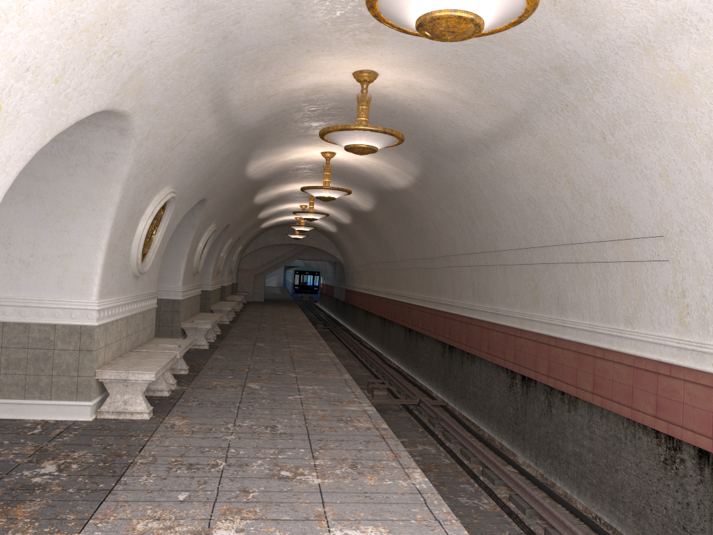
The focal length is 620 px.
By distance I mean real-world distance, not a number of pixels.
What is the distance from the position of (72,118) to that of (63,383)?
3226mm

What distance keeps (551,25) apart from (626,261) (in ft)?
8.79

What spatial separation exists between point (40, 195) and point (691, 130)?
5.89 meters

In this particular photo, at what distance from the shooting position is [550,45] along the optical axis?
5.34 m

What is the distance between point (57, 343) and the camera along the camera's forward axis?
630 cm

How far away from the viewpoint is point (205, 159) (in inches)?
336

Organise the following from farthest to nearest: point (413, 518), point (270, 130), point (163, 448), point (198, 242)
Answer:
point (198, 242)
point (270, 130)
point (163, 448)
point (413, 518)

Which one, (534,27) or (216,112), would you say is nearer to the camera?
(534,27)

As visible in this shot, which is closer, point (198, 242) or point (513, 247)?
point (513, 247)

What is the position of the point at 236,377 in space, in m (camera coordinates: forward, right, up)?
(9.31, -1.81, -1.66)

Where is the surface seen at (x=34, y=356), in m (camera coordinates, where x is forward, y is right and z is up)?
(6.27, -3.27, -0.90)

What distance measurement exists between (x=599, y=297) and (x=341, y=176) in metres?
8.45

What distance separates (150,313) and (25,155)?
18.4ft

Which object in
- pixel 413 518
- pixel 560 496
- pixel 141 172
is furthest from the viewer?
pixel 560 496

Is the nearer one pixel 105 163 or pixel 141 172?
pixel 105 163

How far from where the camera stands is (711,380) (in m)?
5.34

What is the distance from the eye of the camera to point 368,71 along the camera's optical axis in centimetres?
711

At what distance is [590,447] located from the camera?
24.5 feet

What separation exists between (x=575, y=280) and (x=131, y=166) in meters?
5.33

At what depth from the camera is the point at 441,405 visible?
13.0 m

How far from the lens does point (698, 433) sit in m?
5.48

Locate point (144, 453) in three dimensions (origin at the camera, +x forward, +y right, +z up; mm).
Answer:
(5322, -1828, -1605)

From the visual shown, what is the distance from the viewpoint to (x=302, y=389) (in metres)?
8.72
